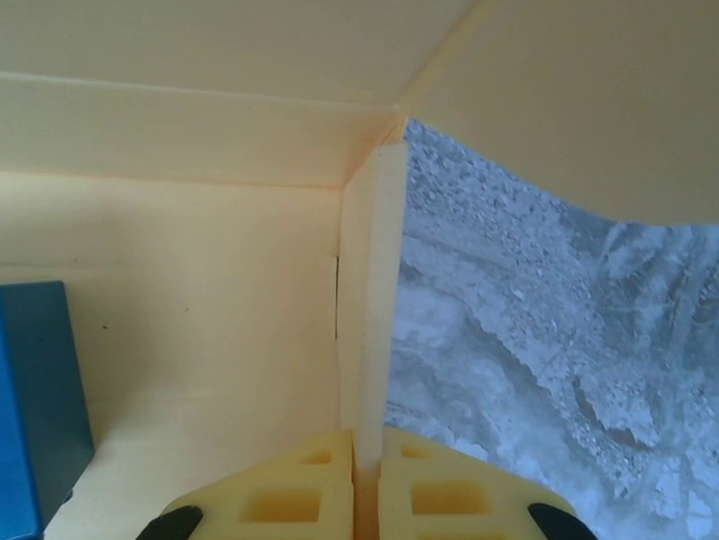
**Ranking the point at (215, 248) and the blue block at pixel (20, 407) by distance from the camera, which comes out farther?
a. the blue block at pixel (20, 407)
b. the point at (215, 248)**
b

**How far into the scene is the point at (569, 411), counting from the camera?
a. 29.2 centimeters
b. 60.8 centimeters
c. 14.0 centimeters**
c

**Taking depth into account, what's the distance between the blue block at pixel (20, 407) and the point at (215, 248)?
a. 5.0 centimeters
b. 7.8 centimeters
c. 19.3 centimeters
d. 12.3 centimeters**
a

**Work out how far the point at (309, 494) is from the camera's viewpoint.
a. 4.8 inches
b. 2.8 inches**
b

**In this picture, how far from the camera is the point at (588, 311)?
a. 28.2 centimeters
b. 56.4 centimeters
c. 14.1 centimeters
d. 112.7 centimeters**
c

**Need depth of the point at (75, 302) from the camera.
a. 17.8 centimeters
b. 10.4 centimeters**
b

